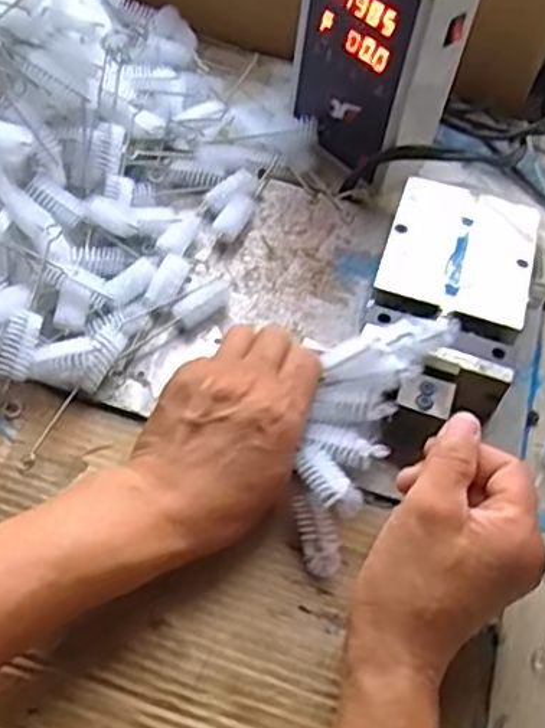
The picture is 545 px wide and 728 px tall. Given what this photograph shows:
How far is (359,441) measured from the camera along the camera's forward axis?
1.466 ft

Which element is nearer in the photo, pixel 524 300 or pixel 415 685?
pixel 415 685

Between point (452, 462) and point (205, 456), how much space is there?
0.411 feet

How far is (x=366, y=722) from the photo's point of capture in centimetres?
36.3

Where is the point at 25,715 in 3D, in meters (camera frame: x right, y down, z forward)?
(-0.120, 0.171, 0.399)

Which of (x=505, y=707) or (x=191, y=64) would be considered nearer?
(x=505, y=707)

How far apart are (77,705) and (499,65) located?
1.854 ft

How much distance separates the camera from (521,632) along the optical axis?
0.44 metres

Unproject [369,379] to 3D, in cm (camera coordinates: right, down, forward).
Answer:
(5.5, 0.9, 45.6)

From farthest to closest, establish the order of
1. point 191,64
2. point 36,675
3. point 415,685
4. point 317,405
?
1. point 191,64
2. point 317,405
3. point 36,675
4. point 415,685

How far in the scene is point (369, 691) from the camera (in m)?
0.37

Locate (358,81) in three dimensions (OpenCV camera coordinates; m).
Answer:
(0.061, -0.203, 0.571)

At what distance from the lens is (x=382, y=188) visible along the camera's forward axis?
2.028ft

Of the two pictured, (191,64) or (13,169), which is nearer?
(13,169)

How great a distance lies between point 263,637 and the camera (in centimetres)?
43.4

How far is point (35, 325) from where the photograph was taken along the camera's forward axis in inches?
19.07

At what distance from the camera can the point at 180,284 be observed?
21.20 inches

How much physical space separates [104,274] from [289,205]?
0.15 metres

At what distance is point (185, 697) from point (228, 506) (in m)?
0.10

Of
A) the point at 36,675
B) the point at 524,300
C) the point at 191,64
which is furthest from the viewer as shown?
the point at 191,64

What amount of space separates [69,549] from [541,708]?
251mm

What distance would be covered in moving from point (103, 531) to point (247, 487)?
0.08 meters

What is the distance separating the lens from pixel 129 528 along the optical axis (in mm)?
395
